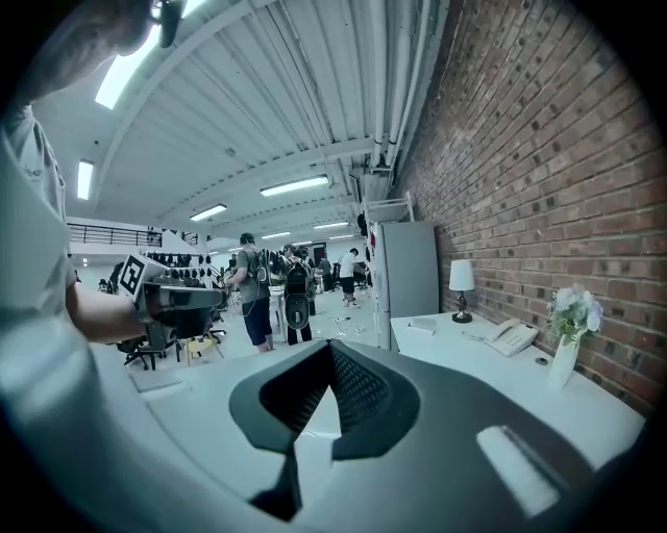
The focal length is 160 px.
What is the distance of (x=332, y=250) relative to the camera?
4341 millimetres

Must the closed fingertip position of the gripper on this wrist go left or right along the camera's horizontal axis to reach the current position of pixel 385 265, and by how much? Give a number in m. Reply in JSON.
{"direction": "right", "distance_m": 0.501}

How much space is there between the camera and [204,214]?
291.3 cm

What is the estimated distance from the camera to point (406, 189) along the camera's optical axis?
81.97 inches

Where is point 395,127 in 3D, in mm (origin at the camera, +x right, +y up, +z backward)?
(657, 1410, -1252)

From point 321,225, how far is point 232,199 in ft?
7.762

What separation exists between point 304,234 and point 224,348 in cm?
335.3

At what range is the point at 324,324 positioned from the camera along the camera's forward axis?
297.3 centimetres

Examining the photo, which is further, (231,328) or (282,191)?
(231,328)

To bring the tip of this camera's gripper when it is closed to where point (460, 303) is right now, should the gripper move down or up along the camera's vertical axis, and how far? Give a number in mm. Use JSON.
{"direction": "down", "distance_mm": 205}

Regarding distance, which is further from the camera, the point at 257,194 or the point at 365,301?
the point at 365,301

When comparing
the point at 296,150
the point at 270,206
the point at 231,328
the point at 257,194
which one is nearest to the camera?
the point at 296,150

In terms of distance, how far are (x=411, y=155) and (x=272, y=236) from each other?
4.106 meters

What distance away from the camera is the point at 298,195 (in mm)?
3644

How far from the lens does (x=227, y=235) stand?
14.917 ft

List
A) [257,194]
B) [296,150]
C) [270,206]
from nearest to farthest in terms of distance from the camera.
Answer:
[296,150]
[257,194]
[270,206]

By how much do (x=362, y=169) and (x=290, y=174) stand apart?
4.354 feet

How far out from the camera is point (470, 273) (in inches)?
29.72

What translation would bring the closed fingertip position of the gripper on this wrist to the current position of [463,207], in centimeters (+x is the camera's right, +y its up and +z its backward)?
(94.6, 45.3, -78.6)

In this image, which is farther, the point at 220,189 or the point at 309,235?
the point at 309,235

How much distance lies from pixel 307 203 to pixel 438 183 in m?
3.498

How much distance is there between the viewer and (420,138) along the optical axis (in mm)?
1263

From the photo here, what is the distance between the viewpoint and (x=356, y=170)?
251.2 cm

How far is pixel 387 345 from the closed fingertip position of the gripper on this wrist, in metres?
1.637

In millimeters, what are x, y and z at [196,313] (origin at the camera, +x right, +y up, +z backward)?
(-233, -87, -214)

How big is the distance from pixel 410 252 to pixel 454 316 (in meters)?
0.698

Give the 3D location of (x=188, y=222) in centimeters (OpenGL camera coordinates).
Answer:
(-409.9, 117.9, -346.1)
